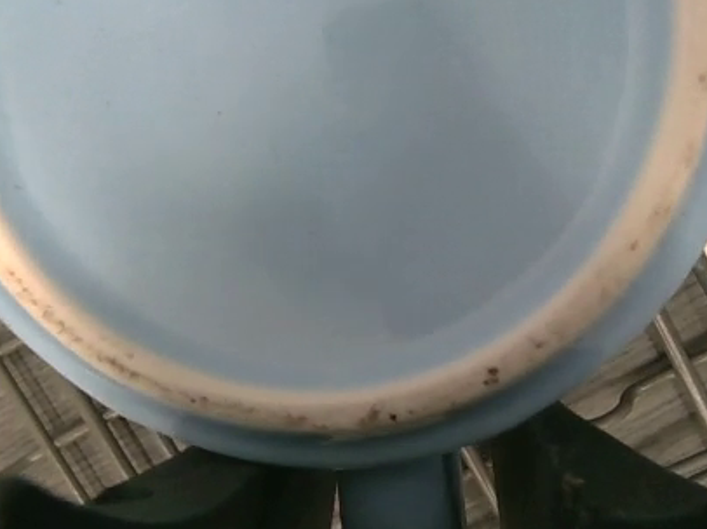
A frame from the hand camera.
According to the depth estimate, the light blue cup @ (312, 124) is 74 mm from the camera.
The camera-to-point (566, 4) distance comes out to 69 mm.
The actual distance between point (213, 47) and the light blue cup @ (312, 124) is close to 13 mm.
